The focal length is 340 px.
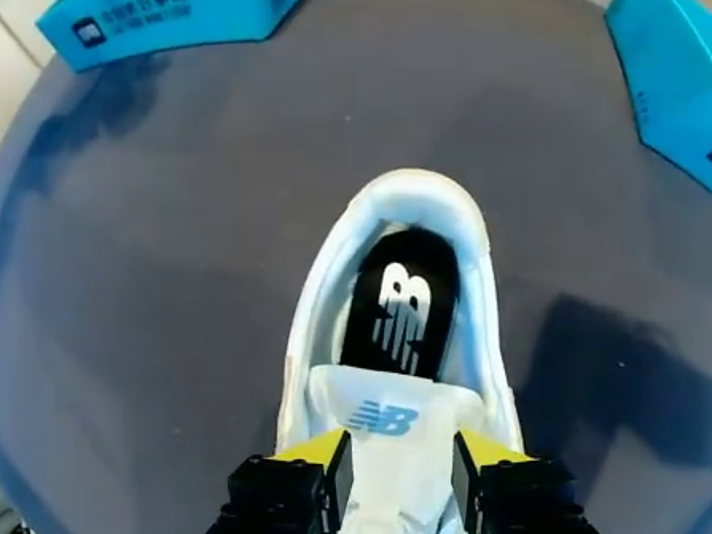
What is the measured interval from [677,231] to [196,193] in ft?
1.488

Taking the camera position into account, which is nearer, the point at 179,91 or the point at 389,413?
the point at 389,413

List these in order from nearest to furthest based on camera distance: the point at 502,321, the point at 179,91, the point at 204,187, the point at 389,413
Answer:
the point at 389,413 < the point at 502,321 < the point at 204,187 < the point at 179,91

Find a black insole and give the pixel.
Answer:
(402, 308)

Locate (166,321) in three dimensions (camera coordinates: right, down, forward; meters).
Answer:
(-0.144, 0.036, 0.222)

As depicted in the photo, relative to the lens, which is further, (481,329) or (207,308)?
(207,308)

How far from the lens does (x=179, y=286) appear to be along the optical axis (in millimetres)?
228

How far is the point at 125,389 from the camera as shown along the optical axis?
0.212 meters

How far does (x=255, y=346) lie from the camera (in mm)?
216

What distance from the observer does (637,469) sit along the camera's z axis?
17.6 cm

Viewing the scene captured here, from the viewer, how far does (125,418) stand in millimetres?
206

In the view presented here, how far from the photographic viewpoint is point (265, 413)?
0.206 m

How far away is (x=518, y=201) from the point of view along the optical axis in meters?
0.233

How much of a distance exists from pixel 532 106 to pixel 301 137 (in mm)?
208

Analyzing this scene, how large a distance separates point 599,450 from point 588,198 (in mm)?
215

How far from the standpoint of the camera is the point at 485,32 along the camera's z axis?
11.06 inches

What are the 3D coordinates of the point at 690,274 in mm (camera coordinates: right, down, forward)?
(337, -6, 215)
